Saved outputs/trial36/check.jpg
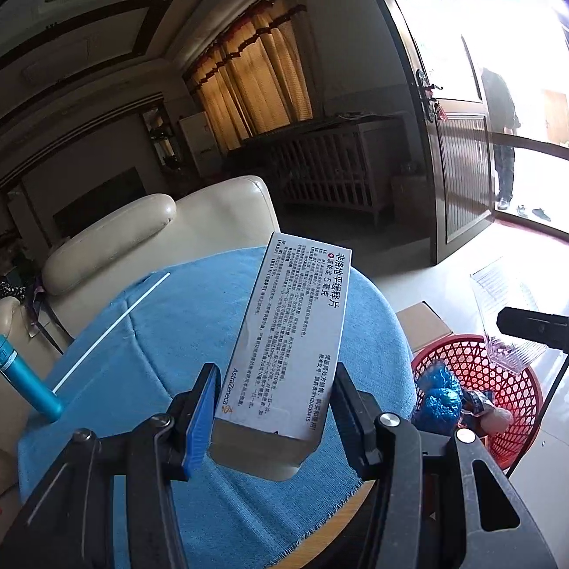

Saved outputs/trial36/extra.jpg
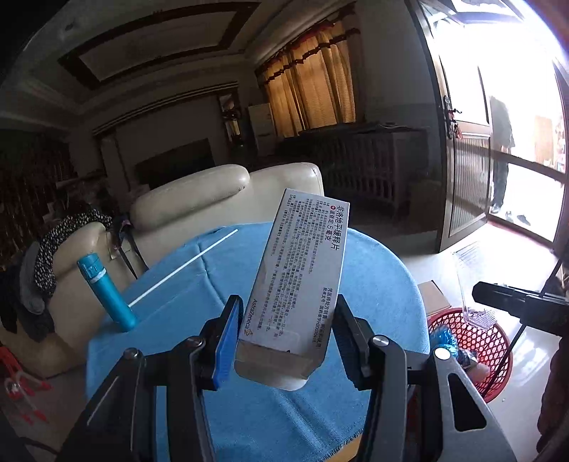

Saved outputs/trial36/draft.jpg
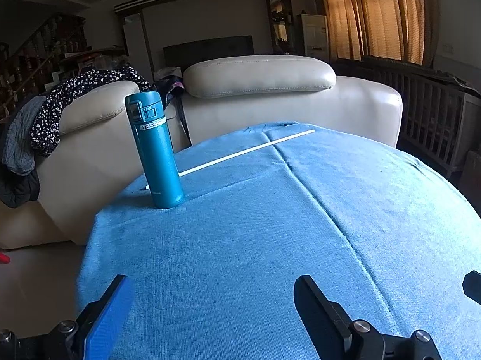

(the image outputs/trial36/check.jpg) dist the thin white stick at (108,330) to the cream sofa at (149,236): 33.3 cm
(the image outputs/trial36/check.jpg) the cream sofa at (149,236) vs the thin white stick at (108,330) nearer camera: the thin white stick
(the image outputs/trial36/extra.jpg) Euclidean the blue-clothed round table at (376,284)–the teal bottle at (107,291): 63.4 cm
